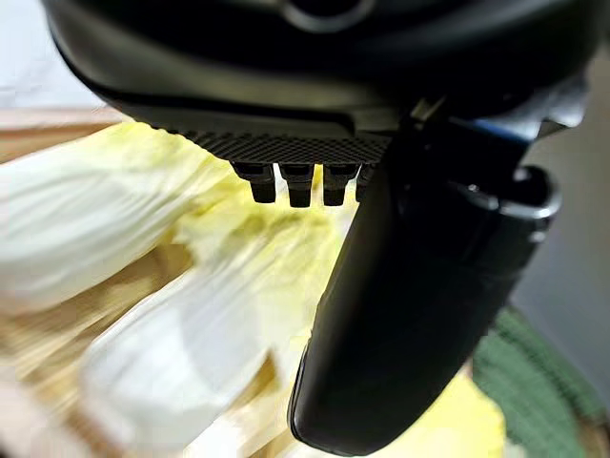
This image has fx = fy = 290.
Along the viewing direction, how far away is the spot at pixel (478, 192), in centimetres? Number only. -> 4.4
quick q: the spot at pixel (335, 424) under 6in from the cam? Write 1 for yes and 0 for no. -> 1
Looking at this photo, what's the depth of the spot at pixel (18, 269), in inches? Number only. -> 4.8
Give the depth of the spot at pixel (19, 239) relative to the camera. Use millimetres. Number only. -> 125
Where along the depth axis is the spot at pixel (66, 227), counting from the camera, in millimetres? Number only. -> 139
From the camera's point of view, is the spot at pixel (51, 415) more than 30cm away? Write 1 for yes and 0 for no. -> 0
